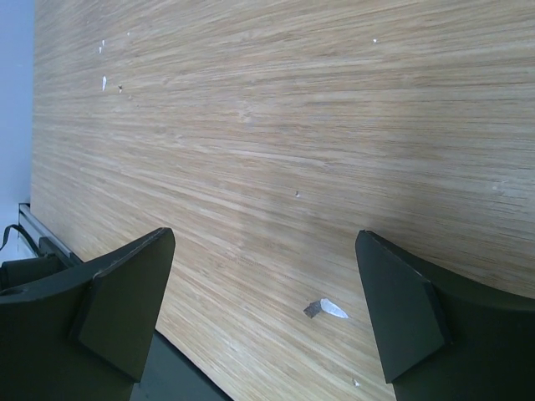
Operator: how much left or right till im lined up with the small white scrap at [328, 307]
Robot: From here, 3.3 centimeters to the right.
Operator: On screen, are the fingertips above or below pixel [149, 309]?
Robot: The fingertips appear above pixel [149, 309] in the photo.
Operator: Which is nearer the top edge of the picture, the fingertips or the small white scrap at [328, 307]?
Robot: The fingertips are nearer the top of the picture than the small white scrap at [328, 307].
